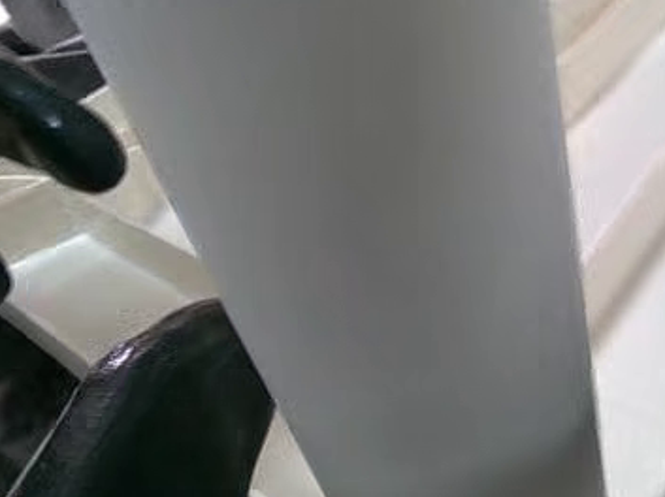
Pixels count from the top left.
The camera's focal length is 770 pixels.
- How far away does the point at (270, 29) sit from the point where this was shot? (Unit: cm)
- 5.3cm.
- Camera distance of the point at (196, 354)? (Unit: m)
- 0.080m.
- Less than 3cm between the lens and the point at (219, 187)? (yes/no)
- No.
